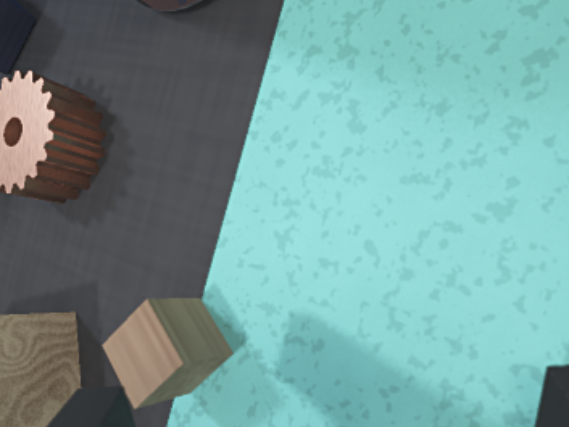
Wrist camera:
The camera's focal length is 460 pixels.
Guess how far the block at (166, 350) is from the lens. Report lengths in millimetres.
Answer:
The depth of the block at (166, 350) is 131 mm.
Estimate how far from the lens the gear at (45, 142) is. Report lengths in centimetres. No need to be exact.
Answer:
Measured from the camera, the gear at (45, 142) is 17 cm away.
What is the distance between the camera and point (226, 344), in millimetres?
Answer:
The range from the camera to point (226, 344) is 147 mm.
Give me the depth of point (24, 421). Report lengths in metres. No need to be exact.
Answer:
Seen from the camera, point (24, 421) lies at a depth of 0.16 m.
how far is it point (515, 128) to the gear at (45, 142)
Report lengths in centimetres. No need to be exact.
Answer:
From point (515, 128) to the gear at (45, 142) it is 15 cm.
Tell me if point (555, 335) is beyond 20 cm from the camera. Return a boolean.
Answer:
False
